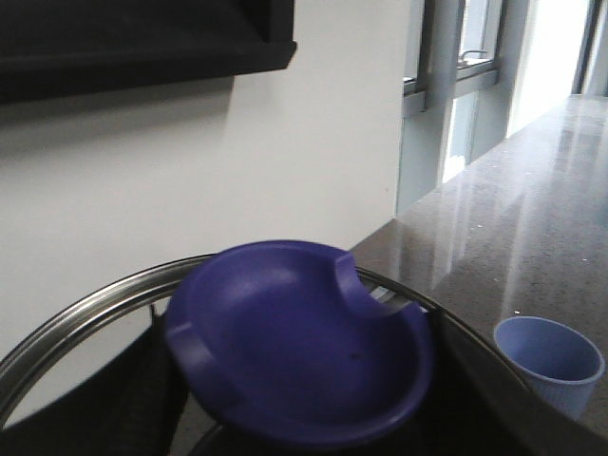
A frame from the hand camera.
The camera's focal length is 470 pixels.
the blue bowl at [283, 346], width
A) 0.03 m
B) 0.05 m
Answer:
B)
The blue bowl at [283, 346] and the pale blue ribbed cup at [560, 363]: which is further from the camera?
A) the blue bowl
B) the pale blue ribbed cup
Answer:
B)
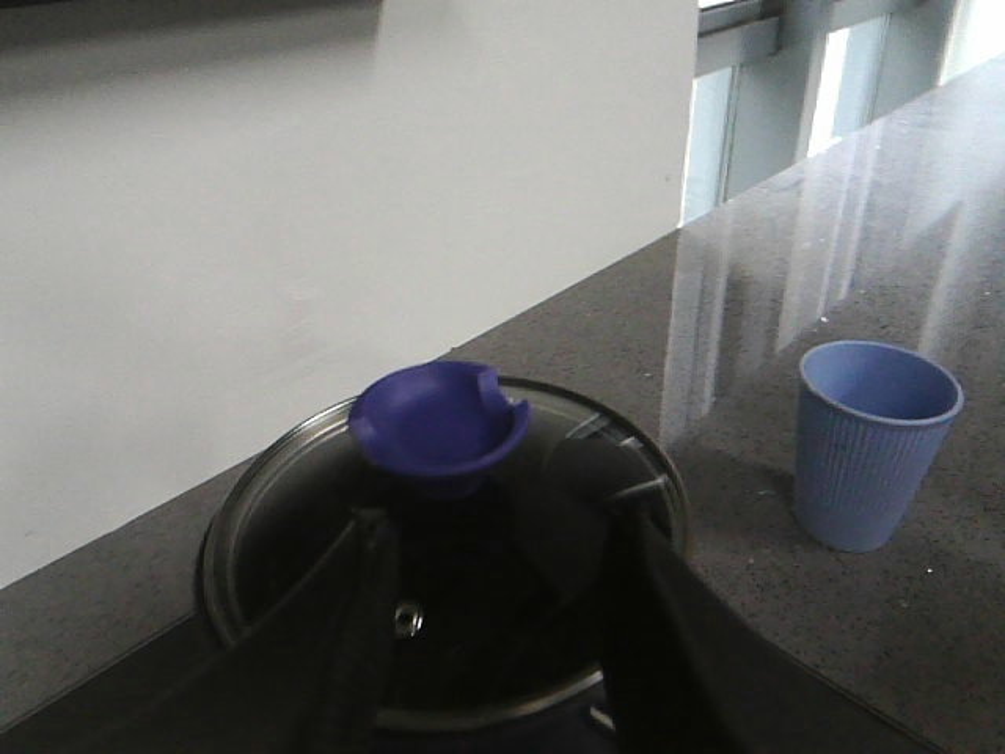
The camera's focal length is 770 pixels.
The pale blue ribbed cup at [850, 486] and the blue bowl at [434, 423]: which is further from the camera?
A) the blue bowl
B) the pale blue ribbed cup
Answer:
B)
